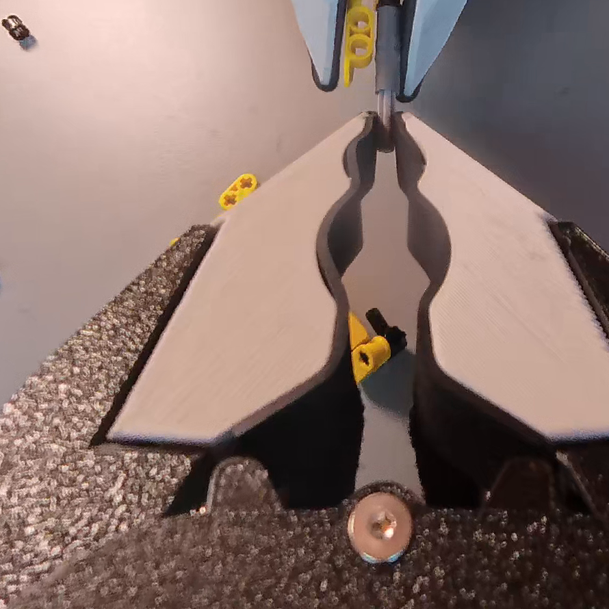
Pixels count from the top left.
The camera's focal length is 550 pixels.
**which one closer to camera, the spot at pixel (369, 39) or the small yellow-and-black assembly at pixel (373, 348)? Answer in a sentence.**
In the comparison between the spot at pixel (369, 39) and the small yellow-and-black assembly at pixel (373, 348), the closer to the camera is the spot at pixel (369, 39).

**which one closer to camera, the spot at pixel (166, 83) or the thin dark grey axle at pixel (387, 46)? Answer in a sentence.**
In the comparison between the spot at pixel (166, 83) and the thin dark grey axle at pixel (387, 46), the closer to the camera is the thin dark grey axle at pixel (387, 46).

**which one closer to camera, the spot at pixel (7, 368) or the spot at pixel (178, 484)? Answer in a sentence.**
In the comparison between the spot at pixel (7, 368) and the spot at pixel (178, 484), the closer to the camera is the spot at pixel (178, 484).

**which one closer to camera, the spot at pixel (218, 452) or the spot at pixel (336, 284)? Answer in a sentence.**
In the comparison between the spot at pixel (218, 452) and the spot at pixel (336, 284), the closer to the camera is the spot at pixel (218, 452).

